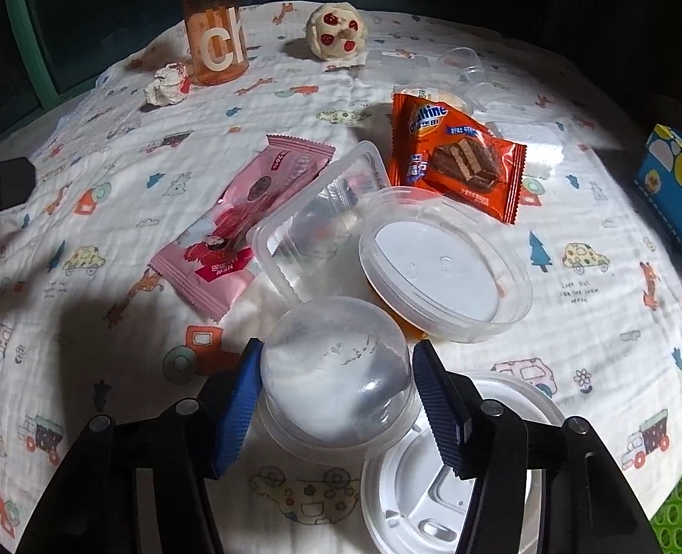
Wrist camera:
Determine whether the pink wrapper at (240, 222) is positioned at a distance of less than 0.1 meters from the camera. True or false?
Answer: false
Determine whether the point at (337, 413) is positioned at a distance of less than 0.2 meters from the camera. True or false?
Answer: true
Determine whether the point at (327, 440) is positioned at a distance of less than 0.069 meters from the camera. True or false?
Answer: false
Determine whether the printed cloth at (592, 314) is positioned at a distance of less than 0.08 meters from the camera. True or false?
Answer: false
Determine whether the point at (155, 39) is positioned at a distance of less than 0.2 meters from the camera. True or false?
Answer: false
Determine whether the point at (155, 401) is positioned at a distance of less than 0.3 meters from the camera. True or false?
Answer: true
